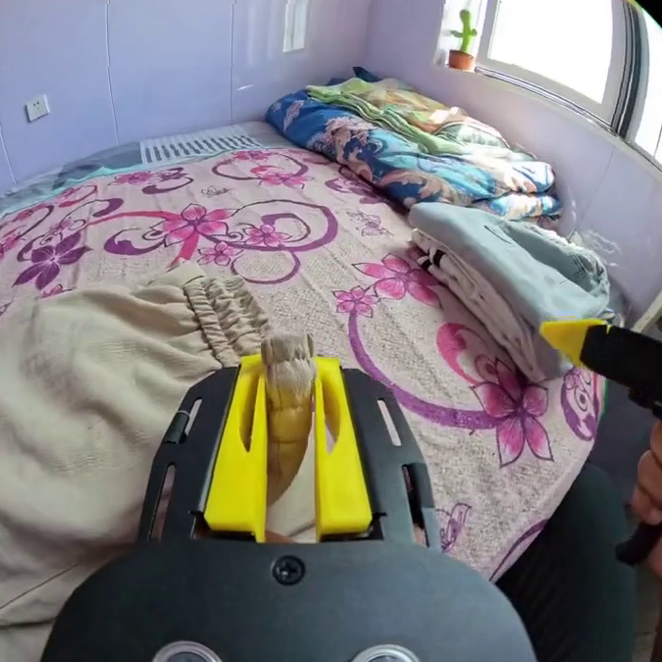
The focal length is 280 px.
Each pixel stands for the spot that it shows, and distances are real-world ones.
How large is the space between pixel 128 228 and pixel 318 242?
33.2 centimetres

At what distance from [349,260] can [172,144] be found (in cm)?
97.3

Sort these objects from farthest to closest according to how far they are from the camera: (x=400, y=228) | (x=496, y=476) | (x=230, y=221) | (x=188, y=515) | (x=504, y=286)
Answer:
(x=400, y=228), (x=230, y=221), (x=504, y=286), (x=496, y=476), (x=188, y=515)

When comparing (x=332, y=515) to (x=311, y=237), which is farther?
(x=311, y=237)

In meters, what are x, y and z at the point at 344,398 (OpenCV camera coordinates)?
(0.005, 0.024, 0.096)

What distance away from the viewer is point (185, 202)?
461mm

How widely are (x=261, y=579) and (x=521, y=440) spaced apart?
0.920ft

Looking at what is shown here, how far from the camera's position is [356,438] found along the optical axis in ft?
0.27

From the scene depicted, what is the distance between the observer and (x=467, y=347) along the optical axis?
0.31m

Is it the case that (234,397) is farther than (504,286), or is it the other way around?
(504,286)

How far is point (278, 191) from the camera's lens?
537 mm

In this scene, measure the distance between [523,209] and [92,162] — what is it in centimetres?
141.3

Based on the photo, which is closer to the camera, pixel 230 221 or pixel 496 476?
pixel 496 476

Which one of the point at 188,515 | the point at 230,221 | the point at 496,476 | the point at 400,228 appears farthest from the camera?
the point at 400,228

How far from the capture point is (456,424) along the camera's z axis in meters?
0.23

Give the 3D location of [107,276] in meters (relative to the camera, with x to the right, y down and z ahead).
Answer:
(-0.301, -0.083, 0.293)

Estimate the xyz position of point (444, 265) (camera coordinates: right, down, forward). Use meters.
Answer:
(0.172, -0.100, 0.396)

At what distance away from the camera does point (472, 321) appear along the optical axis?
1.150ft

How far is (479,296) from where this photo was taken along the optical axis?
1.133ft

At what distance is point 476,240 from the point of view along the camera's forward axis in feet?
1.18

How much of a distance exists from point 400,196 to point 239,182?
35.8cm

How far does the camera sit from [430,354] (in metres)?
0.29

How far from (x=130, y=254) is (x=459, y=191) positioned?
61.9 cm
